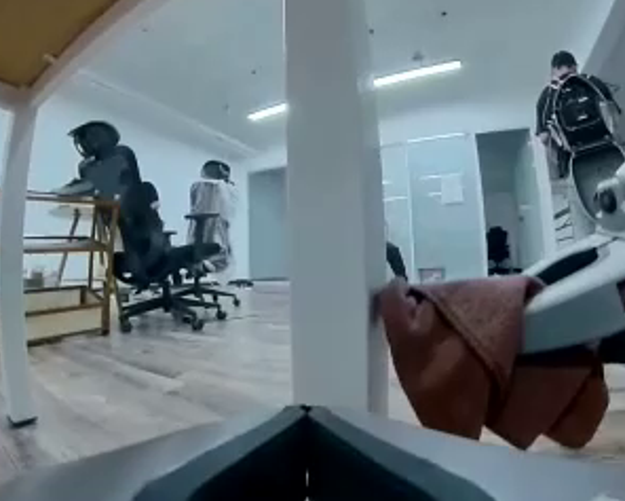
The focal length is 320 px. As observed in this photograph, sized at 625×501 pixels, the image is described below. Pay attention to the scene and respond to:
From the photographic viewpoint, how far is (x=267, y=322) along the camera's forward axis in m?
1.803

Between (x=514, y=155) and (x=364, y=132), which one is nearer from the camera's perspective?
(x=364, y=132)

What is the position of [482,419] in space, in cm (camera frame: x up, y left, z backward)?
(-9.2, -9.3, -15.1)

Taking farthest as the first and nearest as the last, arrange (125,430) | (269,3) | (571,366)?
(269,3) → (125,430) → (571,366)

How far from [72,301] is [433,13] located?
513.2 cm

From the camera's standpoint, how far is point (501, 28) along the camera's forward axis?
3778mm

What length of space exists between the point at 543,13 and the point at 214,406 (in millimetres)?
5551

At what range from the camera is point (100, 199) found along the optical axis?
4.169ft

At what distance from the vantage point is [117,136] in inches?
52.29

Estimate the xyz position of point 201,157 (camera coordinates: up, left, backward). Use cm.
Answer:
(172.6, 203.9, -557.0)

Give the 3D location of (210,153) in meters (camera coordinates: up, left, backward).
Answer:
(1.872, 1.954, -5.798)

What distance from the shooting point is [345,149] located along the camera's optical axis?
190mm

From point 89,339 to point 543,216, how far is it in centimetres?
534.6

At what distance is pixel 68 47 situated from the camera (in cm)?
42.3

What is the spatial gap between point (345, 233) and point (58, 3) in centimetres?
55.7

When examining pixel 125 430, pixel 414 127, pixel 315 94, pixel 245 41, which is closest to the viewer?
pixel 315 94

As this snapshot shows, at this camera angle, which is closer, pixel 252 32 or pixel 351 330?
pixel 351 330

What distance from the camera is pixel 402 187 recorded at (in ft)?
16.748

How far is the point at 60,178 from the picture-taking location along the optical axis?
3178 millimetres

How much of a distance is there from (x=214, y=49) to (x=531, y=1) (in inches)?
180.73

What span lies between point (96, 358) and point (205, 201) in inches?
62.06

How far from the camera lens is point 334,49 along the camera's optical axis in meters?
0.197

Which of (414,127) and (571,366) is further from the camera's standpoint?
(414,127)
